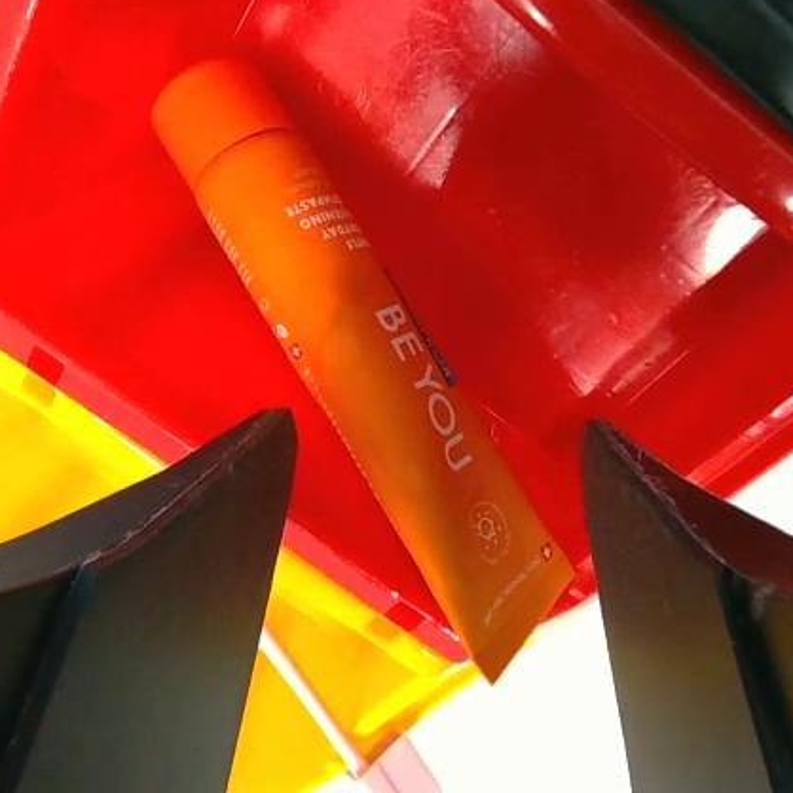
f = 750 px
Does the ray from the fingers go within 2cm of the red bin @ (615,205)? Reply YES or NO. -> NO
how far do the fingers have to go forward to get to the orange toothpaste tube @ (365,372)
[centimeters] -> Around 1.6cm to go.
Tell me which way, left or right, the TCP should go for the orange toothpaste tube @ (365,372). -> I'm going with left.
Say the depth of the red bin @ (615,205). [centimeters] -> The depth is 18.5cm.
